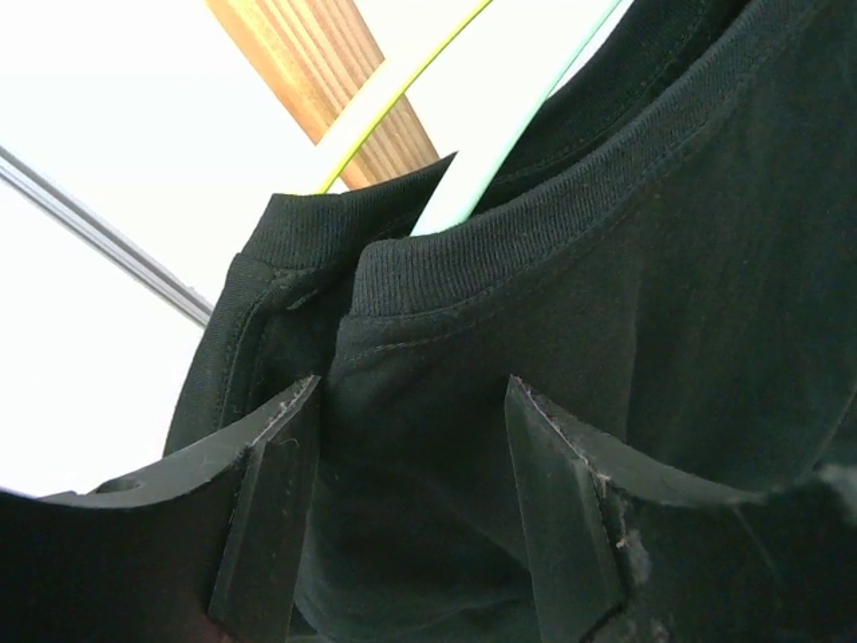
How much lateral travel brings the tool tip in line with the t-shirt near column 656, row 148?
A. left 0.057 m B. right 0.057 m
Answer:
B. right 0.057 m
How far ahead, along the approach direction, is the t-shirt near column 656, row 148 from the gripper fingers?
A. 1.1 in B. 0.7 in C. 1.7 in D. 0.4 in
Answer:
A. 1.1 in
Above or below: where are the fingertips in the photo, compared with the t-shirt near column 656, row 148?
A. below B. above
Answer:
A. below
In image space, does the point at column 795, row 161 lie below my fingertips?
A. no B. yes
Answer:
A. no
